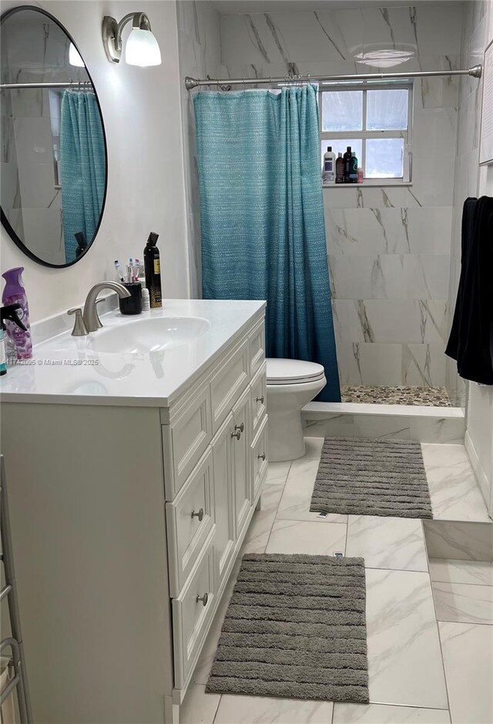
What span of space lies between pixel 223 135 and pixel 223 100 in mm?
169

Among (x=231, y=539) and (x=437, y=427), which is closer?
(x=231, y=539)

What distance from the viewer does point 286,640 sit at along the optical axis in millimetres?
2027

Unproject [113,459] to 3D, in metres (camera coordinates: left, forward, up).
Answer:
(0.28, 1.48, -0.21)

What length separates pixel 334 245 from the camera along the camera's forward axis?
427 cm

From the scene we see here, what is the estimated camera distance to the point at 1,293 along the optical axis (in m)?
1.75

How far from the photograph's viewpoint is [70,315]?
2107 mm

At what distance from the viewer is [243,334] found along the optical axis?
2.26 meters

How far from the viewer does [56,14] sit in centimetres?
206

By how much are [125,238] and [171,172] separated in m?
0.77

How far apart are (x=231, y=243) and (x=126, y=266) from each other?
112cm

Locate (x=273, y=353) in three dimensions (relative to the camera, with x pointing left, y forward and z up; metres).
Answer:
(-0.14, 3.73, 0.05)

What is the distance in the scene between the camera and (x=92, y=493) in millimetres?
1498

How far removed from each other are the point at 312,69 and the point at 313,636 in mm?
3242

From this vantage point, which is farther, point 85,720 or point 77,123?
point 77,123

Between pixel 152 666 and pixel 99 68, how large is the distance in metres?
1.90

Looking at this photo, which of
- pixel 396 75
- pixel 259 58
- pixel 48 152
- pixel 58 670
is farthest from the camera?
pixel 259 58

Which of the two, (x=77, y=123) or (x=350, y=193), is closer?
(x=77, y=123)

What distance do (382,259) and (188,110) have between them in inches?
58.6

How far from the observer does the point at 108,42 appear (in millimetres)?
2414

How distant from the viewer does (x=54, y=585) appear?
1557mm

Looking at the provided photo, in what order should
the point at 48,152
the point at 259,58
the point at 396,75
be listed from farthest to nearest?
the point at 259,58, the point at 396,75, the point at 48,152

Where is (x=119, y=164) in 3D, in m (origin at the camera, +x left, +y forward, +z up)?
(0.48, 2.59, 0.74)
